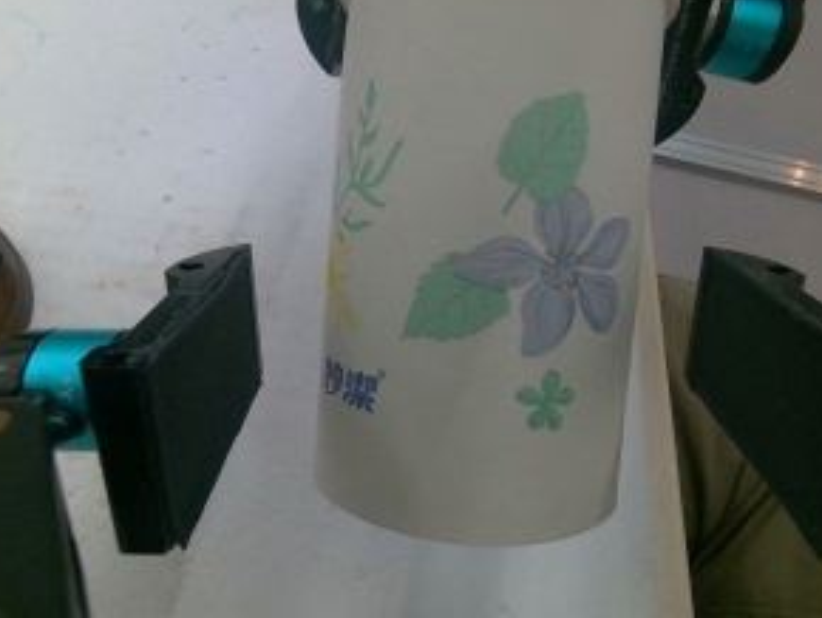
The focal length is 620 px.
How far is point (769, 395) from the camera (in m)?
0.085
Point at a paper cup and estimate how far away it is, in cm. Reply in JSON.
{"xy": [508, 26], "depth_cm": 7.6}
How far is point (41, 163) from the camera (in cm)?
26.7
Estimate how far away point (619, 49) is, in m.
0.080
